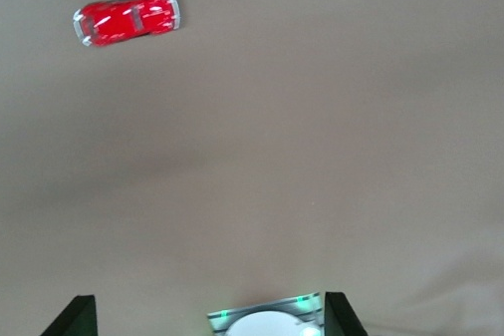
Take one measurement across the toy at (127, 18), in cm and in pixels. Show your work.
Real size ≈ 12.7 cm
Edge pixels: (74, 29), (179, 8)
Apparent size = √((179 − 74)² + (29 − 8)²) = 107 px
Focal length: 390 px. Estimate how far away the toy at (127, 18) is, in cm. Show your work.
Distance from the camera = focal length × real size ÷ apparent size = 390 × 12.7 ÷ 107 = 46.3 cm
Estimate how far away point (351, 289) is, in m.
0.650
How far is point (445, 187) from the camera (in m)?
0.566
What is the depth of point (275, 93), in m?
0.495
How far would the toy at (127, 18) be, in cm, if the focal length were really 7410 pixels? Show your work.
Distance from the camera = focal length × real size ÷ apparent size = 7410 × 12.7 ÷ 107 = 879.5 cm
